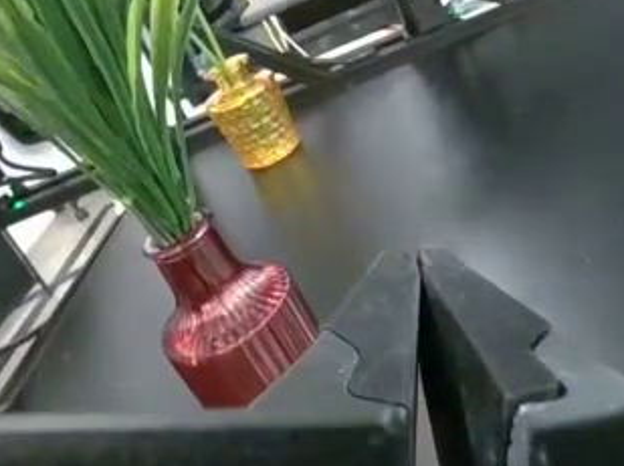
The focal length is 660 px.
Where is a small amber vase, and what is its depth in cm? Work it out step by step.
Position in the image: (251, 113)
Edges: (223, 69), (282, 158)
Span in pixels = √((282 - 223)² + (158 - 69)²) = 107 px
True span ≈ 10.4 cm
Depth = focal length · true span / span in pixels = 660 · 10.4 / 107 = 64.1 cm
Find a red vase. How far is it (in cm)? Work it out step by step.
Position in the image: (241, 329)
Edges: (164, 349), (289, 274)
Span in pixels = √((289 - 164)² + (349 - 274)²) = 146 px
True span ≈ 4.4 cm
Depth = focal length · true span / span in pixels = 660 · 4.4 / 146 = 19.9 cm
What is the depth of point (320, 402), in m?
0.059
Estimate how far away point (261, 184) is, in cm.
61.2
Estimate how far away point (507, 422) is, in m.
0.061
